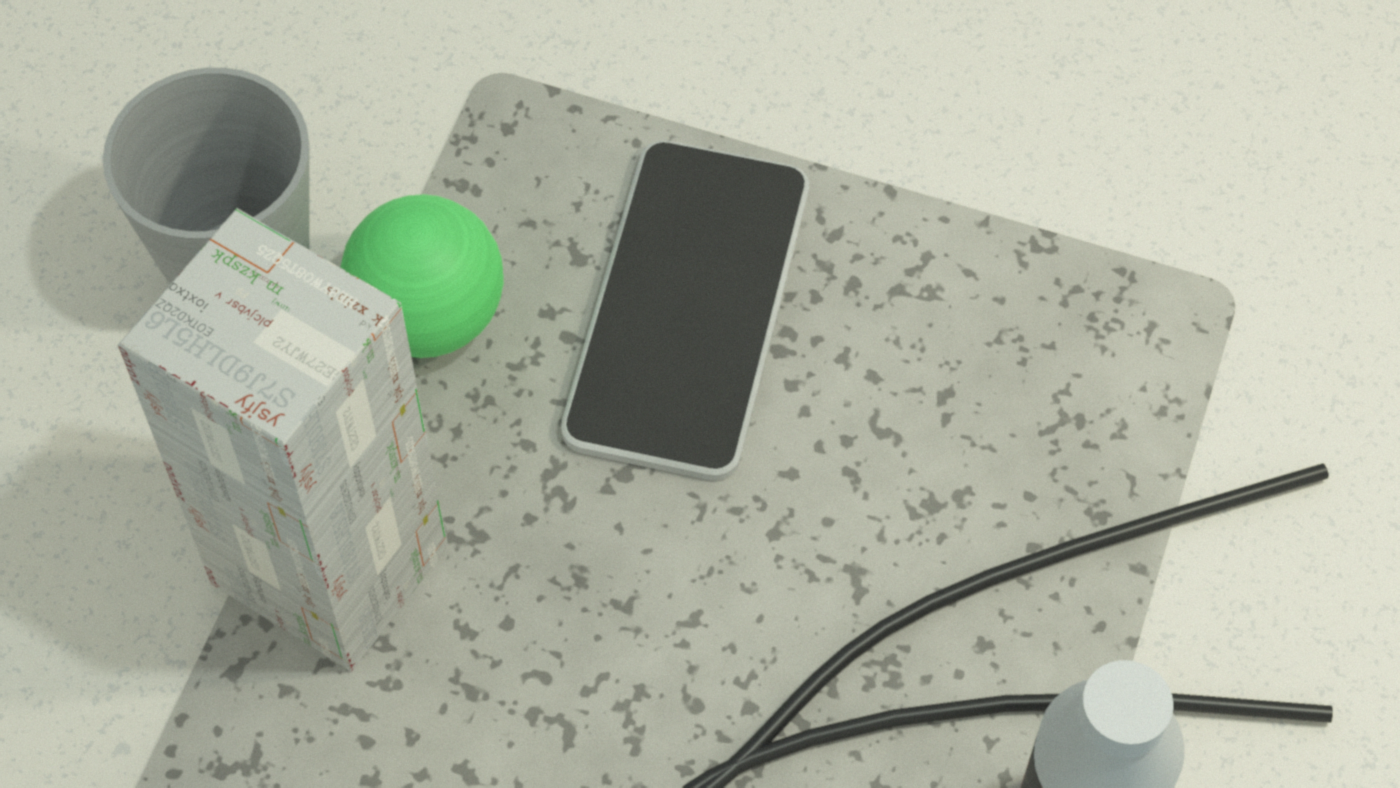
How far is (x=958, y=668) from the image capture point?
101.6 centimetres

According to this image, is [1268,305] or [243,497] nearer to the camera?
[243,497]

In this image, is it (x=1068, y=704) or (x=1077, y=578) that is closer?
(x=1068, y=704)

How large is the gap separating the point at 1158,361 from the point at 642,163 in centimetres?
23.5

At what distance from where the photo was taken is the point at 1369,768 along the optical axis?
3.272 feet

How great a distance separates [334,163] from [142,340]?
0.280 meters

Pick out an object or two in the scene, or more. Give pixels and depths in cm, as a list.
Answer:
- bottle (1109, 733): 86.4 cm
- ball (430, 269): 103.0 cm

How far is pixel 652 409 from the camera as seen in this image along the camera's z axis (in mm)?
1062

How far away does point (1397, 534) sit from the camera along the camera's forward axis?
104.5 cm

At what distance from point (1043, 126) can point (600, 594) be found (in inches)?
11.63

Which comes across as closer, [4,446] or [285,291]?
[285,291]

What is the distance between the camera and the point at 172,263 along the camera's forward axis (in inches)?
40.64

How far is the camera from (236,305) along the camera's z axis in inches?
34.32

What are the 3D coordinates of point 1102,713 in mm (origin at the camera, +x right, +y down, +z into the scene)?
(134, 107, 867)

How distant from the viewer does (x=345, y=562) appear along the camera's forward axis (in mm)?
949

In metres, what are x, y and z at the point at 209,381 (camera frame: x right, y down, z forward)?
(-0.162, -0.004, 0.858)

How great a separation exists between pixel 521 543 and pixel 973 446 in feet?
0.619

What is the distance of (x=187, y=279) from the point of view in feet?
2.876
